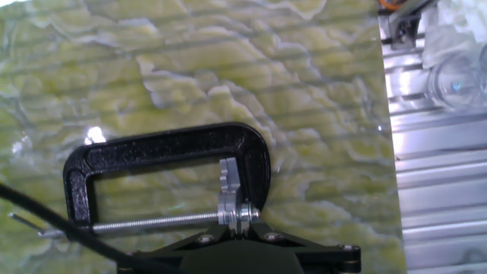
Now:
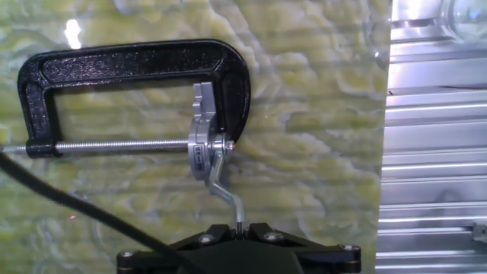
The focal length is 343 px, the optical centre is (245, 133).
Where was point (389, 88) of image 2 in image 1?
[396, 155]
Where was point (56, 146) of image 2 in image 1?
[93, 227]
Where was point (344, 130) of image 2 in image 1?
[360, 195]
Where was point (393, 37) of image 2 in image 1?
[391, 110]
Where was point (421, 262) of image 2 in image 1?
out of view
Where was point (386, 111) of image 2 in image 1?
[397, 175]
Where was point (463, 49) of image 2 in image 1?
[456, 115]
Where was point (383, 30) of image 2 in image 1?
[382, 105]
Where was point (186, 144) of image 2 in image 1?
[213, 217]
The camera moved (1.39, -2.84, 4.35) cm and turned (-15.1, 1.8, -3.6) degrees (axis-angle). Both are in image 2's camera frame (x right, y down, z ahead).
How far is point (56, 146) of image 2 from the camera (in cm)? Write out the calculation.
Same point in image 1: (93, 227)
Lens distortion: small
Without the rotation = (93, 227) rotated by (15.1, -1.8, 3.6) degrees = (82, 125)
Shift in x = 82 - 56 = 26 px
Pixels from centre = 82 - 245 = -163 px
Depth = (focal length × move right - pixels from centre × move ahead) / shift = (343 × 1.39 - (-163) × 4.35) / 26 = (476.77 - (-709.05)) / 26 = 1185.82 / 26 = 45.6 cm
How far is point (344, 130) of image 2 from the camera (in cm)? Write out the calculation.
Same point in image 1: (360, 195)
Lens distortion: small
Without the rotation = (360, 195) rotated by (15.1, -1.8, 3.6) degrees = (345, 110)
Shift in y = 110 - 130 = -20 px
Pixels from centre = 110 - 133 = -23 px
Depth = (focal length × move down - pixels from centre × move ahead) / shift = (343 × (-2.84) - (-23) × 4.35) / (-20) = (-974.12 - (-100.05)) / (-20) = -874.07 / (-20) = 43.7 cm
